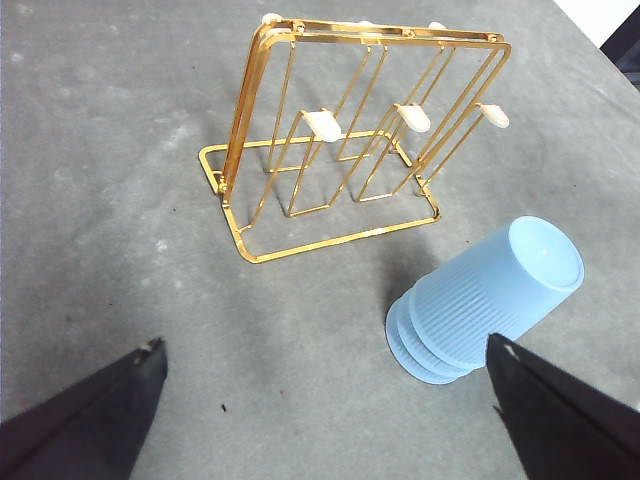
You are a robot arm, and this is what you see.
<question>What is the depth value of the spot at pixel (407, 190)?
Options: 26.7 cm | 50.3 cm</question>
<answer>50.3 cm</answer>
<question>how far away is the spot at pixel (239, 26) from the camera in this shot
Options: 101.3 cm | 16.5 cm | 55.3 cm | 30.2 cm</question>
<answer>55.3 cm</answer>
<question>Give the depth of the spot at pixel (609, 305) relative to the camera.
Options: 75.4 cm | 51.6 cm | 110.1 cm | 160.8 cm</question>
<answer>51.6 cm</answer>
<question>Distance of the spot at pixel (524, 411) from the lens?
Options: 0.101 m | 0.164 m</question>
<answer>0.101 m</answer>
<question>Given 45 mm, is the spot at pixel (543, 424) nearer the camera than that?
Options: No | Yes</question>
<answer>No</answer>
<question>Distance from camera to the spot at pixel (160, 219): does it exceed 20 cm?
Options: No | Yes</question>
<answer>Yes</answer>
